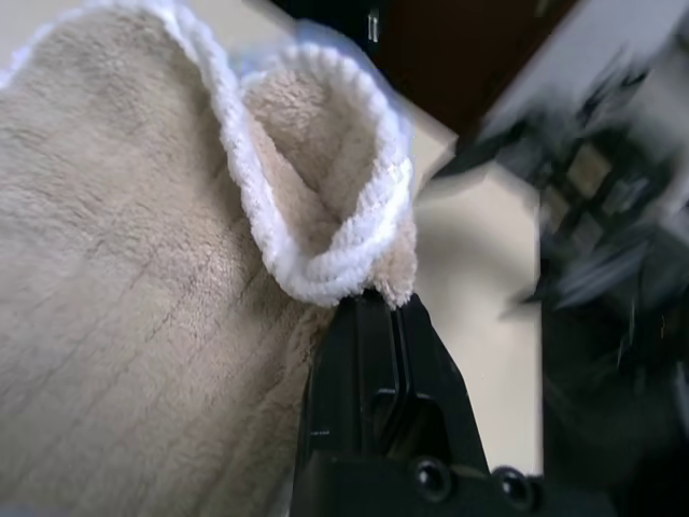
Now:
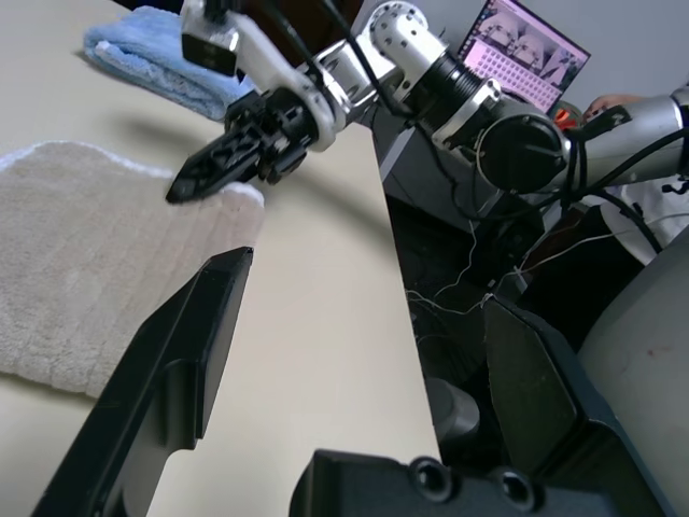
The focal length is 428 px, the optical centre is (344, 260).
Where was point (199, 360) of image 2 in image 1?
on the gripper
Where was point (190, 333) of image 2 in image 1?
on the gripper
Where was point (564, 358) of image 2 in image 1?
on the gripper
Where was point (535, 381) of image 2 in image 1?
on the gripper
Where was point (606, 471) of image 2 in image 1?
on the gripper
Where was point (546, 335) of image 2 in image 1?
on the gripper
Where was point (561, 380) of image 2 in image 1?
on the gripper
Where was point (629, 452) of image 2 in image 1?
on the gripper
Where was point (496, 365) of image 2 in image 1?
on the gripper
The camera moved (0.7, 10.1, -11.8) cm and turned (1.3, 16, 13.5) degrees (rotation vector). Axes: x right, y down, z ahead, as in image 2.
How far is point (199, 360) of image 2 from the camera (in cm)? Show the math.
In image 1: it moves with the camera, so can't triangulate
Depth by eye ≈ 7.6 cm
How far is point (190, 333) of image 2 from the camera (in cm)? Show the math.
In image 1: it moves with the camera, so can't triangulate
Depth by eye ≈ 8.1 cm
